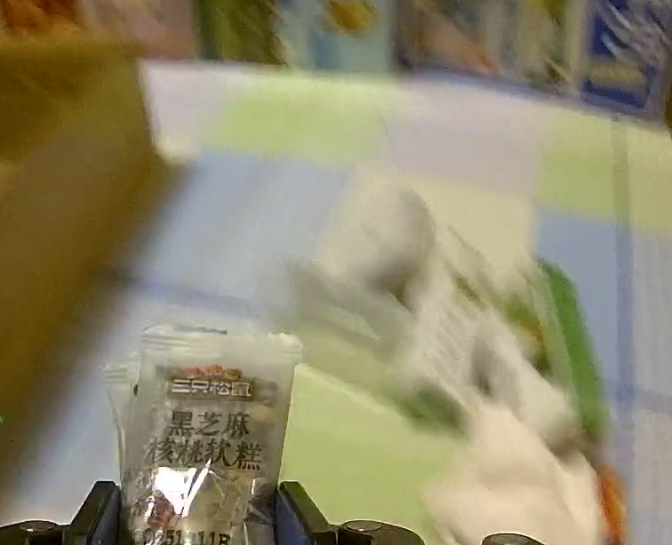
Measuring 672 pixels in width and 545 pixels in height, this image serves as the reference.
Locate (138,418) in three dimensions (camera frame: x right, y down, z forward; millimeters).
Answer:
(-40, 30, 129)

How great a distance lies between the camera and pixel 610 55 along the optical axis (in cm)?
59.4

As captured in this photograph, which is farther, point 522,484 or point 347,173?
point 347,173

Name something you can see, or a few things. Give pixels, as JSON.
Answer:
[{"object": "clear sesame-walnut cake packet", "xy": [203, 434]}]

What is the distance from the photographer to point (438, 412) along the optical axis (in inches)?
14.19

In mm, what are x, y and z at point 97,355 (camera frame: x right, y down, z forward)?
(-145, 50, 387)

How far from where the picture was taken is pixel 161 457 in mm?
125

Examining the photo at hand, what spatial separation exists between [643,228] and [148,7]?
525 mm

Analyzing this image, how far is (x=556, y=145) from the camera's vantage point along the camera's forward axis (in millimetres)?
577

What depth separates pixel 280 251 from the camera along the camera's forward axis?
46.1 centimetres

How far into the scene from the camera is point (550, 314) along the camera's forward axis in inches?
13.51

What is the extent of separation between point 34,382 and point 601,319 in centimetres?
36.8

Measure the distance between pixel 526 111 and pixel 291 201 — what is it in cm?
27.0

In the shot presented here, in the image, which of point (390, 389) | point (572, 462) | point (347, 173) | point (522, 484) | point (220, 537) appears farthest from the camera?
point (347, 173)

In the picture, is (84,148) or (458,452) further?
(84,148)

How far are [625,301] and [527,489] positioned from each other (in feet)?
0.71

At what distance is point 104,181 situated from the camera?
0.43m

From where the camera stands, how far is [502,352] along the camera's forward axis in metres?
0.36
